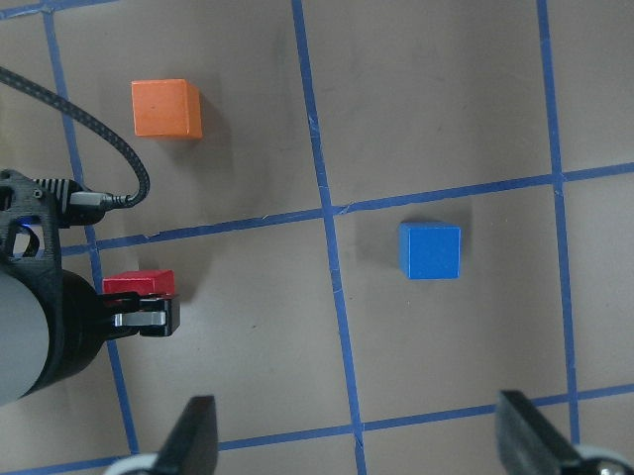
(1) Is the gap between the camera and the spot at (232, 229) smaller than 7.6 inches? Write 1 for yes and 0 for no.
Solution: 0
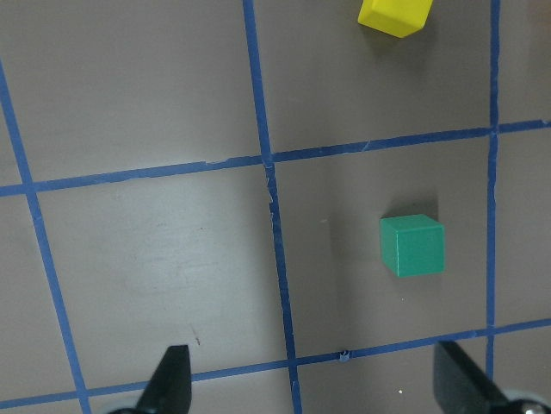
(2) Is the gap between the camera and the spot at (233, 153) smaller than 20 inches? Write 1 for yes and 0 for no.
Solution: 1
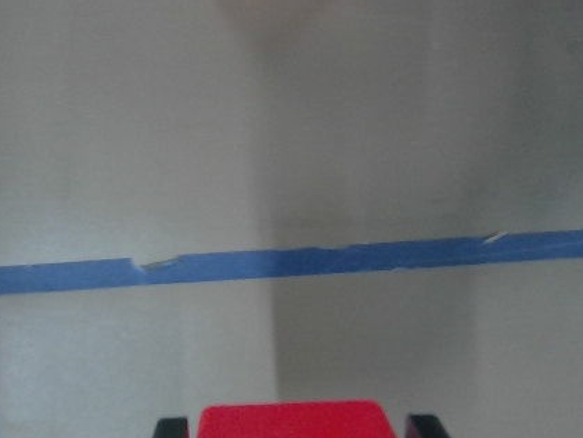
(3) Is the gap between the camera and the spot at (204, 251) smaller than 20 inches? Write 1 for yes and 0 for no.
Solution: 1
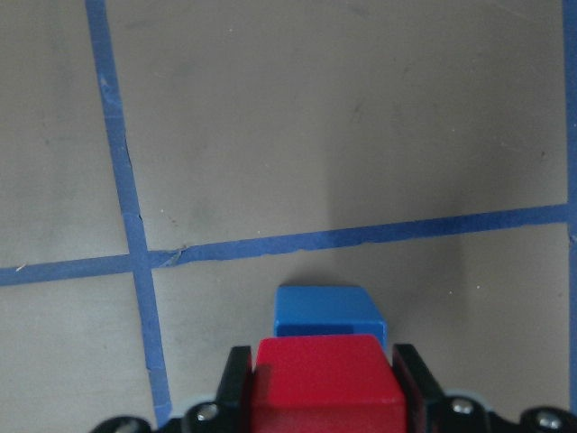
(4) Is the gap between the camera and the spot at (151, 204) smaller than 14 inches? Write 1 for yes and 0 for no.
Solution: 1
